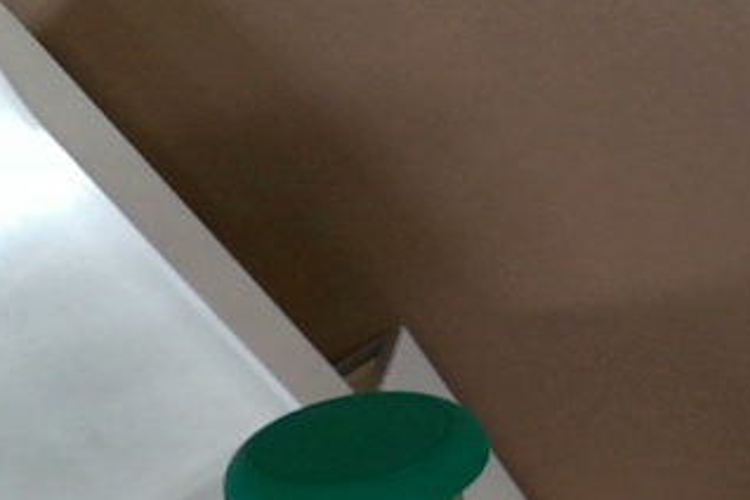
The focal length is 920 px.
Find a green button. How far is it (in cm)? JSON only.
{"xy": [359, 468], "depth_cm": 12.5}
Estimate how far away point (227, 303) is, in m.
0.393
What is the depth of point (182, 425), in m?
0.460
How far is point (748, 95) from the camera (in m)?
0.451
